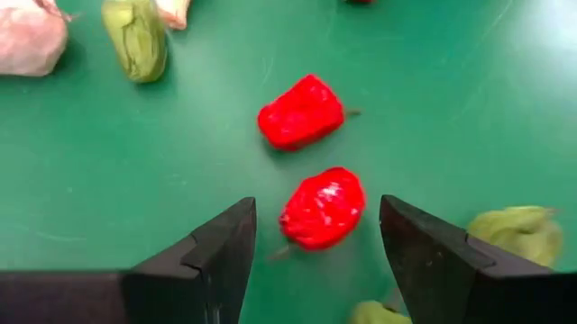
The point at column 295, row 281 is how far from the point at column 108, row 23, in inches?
Close to 5.5in.
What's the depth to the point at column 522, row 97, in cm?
14.6cm or so.
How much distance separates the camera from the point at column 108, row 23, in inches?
The camera is 5.2in from the point at column 108, row 23.
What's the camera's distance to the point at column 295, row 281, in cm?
11.5cm from the camera.
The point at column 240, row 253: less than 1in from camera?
Nope
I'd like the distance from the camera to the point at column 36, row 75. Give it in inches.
Estimated at 5.1in.
